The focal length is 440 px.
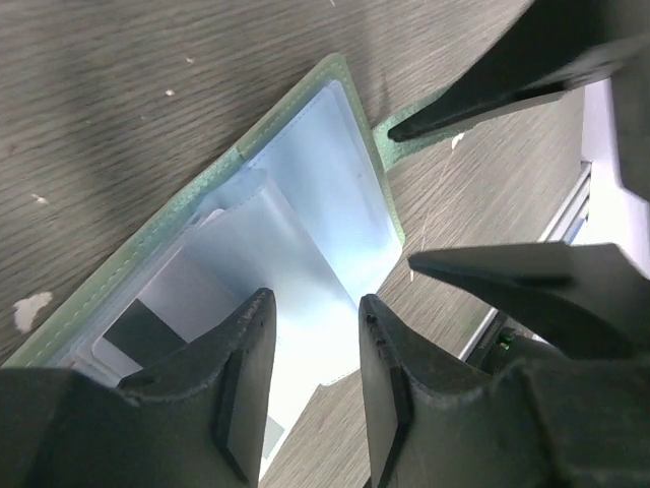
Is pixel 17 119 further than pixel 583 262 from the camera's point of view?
No

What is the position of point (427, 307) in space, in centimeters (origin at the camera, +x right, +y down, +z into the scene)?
(6.2, 3.9, 26.6)

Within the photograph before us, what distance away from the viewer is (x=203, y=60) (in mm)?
129

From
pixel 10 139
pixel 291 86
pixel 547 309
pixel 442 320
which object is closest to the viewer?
pixel 10 139

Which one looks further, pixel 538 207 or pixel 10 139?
pixel 538 207

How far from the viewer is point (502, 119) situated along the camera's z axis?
0.994ft

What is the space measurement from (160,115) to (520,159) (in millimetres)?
300

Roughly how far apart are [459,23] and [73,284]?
22.7 centimetres

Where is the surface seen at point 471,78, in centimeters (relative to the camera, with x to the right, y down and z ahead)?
(4.4, -5.0, 13.2)

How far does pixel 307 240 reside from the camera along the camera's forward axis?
160mm

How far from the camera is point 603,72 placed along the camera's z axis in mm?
116

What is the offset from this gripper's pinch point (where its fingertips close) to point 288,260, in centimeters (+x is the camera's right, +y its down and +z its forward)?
(-0.9, -1.3, 0.5)

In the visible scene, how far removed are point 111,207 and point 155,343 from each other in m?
0.041

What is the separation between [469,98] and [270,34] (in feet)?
0.223

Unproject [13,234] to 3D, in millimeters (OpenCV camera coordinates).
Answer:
(-73, -2, 101)

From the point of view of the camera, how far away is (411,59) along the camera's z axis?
210mm

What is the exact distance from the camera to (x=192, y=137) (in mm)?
131

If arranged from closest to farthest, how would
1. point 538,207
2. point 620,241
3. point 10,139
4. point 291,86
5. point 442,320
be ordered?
point 10,139, point 291,86, point 442,320, point 538,207, point 620,241

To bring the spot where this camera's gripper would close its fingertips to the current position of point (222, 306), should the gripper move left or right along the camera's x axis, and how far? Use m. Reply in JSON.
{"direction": "left", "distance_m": 0.030}

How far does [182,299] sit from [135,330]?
0.016 m

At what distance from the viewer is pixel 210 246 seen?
0.136m

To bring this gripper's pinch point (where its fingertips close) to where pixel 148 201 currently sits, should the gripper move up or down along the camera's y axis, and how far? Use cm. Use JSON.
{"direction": "up", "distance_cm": 3.1}

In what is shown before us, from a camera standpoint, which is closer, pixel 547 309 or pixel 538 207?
pixel 547 309

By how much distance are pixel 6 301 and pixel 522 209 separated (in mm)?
362

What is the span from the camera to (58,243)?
4.27 inches

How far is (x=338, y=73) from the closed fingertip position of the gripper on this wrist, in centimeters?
8.9

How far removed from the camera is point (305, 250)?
15.9 centimetres
